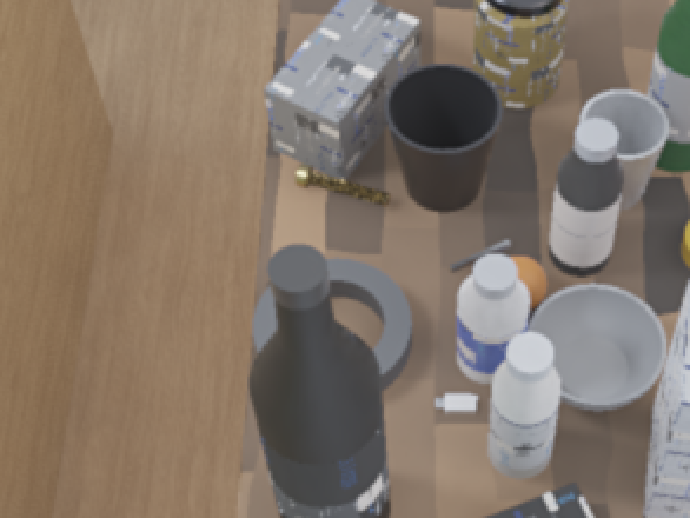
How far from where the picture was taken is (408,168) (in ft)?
3.453

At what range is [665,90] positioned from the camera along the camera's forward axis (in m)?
1.036

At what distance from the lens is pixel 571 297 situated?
39.44 inches

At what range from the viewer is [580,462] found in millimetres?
959

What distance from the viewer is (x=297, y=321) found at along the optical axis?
71.9 centimetres

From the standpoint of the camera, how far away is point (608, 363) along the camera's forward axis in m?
0.999

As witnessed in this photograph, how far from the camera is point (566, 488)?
0.918 m

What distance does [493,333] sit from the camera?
3.086 ft

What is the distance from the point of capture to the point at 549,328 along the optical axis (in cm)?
100.3
